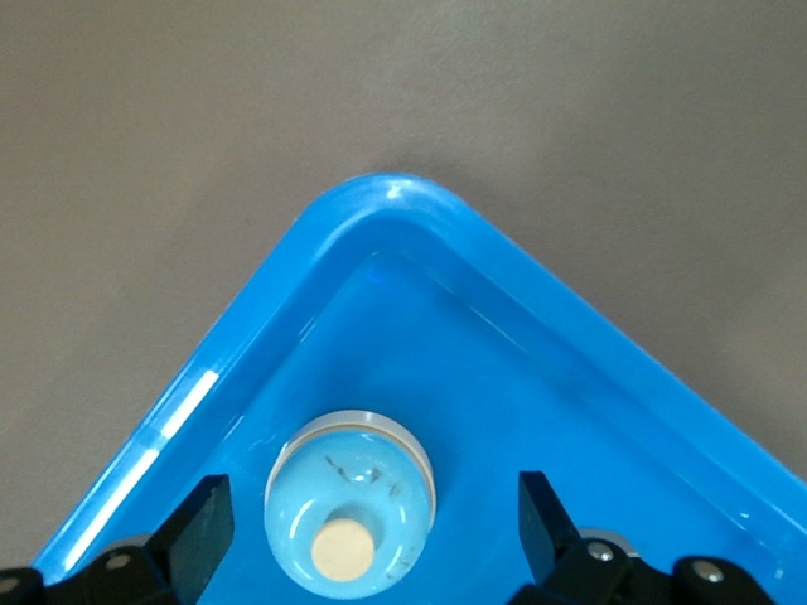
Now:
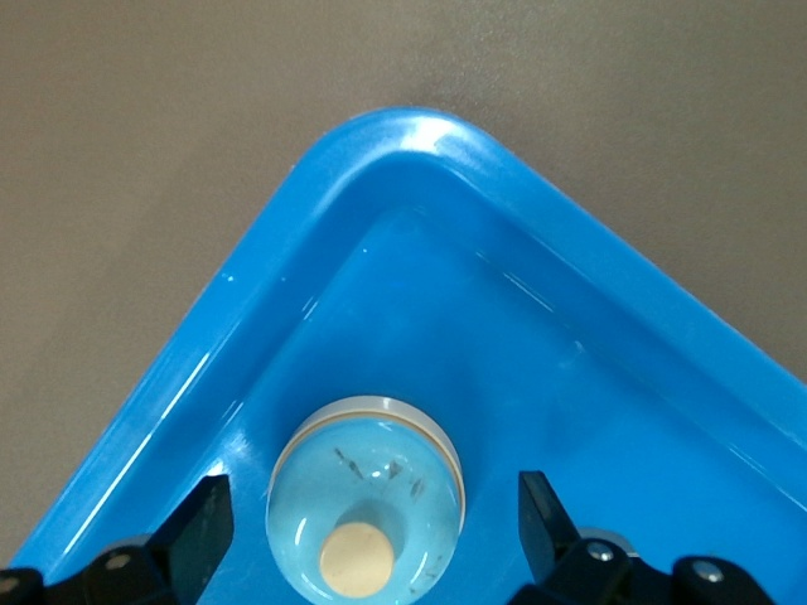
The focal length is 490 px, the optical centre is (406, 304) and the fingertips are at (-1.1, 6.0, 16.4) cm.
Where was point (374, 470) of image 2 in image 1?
[358, 474]
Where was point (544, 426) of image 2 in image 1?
[503, 436]
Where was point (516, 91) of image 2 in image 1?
[485, 152]
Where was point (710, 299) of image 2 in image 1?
[645, 333]
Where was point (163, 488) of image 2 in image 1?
[171, 489]
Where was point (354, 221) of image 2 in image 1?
[346, 262]
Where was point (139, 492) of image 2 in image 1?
[152, 493]
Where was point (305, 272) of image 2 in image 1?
[302, 306]
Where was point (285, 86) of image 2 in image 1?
[287, 141]
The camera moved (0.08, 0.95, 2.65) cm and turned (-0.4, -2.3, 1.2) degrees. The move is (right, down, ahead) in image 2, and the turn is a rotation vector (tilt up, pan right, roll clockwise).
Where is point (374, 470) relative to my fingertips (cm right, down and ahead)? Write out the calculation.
Match in image 1: (358, 474)
Lens distortion: small
Corrected for the turn = (358, 474) rotated by (0.4, 2.3, -1.2) degrees = (381, 470)
Disparity in x = 381 - 374 = 7 px, too small to triangulate
Depth: about 13.0 cm
Right of the camera = (x - centre x) * depth / focal length = (374 - 406) * 13.0 / 490 = -0.8 cm
Down from the camera = (y - centre y) * depth / focal length = (470 - 304) * 13.0 / 490 = 4.4 cm
From the fingertips = (right, down, depth) - fingertips = (-0.8, 4.4, 13.0) - (-1.1, 6.0, 16.4) = (0.3, -1.6, -3.4) cm
Between the fingers? no
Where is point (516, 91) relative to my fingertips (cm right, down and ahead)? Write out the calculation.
Match in image 1: (485, 152)
Lens distortion: small
Corrected for the turn = (485, 152) rotated by (0.4, 2.3, -1.2) degrees = (502, 145)
Disparity in y = 145 - 91 = 54 px
Pixels from centre = 145 - 304 = -159 px
Depth = (focal length * move down - pixels from centre * move ahead) / disparity = (490 * 0.95 - (-159) * 2.65) / 54 = (465.5 - (-421.35)) / 54 = 886.85 / 54 = 16.4 cm
Right of the camera = (x - centre x) * depth / focal length = (516 - 406) * 16.4 / 490 = 3.7 cm
Down from the camera = (y - centre y) * depth / focal length = (91 - 304) * 16.4 / 490 = -7.1 cm
From the fingertips = (right, down, depth) - fingertips = (3.7, -7.1, 16.4) - (-1.1, 6.0, 16.4) = (4.8, -13.1, 0.0) cm
Between the fingers? no
